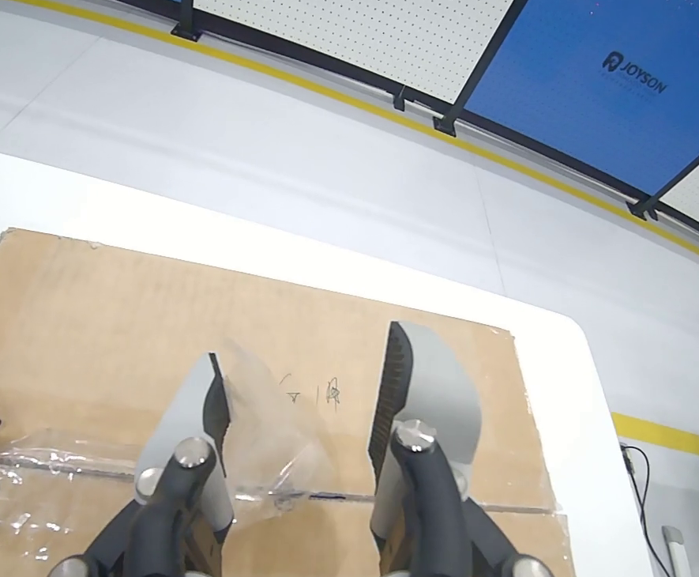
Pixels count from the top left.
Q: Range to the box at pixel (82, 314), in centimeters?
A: Around 17.5 centimeters.
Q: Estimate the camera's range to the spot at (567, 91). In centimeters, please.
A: Around 223.6 centimeters.
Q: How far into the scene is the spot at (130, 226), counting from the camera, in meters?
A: Around 0.414 meters.
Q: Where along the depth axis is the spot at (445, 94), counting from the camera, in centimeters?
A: Around 231.6 centimeters.
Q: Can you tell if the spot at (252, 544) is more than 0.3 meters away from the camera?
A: No.
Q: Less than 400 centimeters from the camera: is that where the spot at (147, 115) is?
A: Yes.
